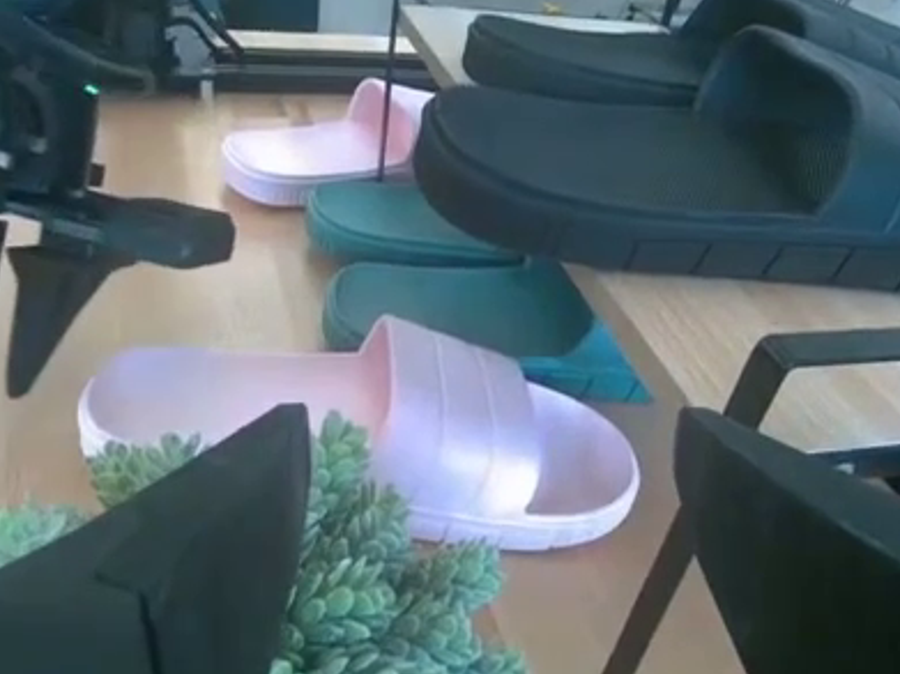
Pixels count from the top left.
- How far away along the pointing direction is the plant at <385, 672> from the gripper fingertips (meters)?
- 0.022 m
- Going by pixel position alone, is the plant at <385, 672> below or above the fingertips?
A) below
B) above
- A
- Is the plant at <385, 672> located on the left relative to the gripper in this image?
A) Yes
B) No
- A
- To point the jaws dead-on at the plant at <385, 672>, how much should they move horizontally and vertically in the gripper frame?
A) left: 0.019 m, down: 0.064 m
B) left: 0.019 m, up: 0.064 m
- A
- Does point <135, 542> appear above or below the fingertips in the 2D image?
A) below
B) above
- A
